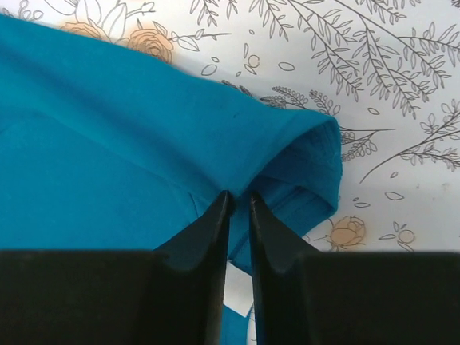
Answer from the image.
**The white label seen at (x=239, y=297) stays where it is. Does the teal shirt seen at (x=105, y=145) need to be moved left or right to reach it?**
Right

**Image-space vertical direction of the teal shirt seen at (x=105, y=145) relative to the white label seen at (x=239, y=297): up or down?**
Up

**Does a forward move of 1.5 cm take the gripper's fingertips past the teal shirt seen at (x=105, y=145)? Return a boolean.**
False

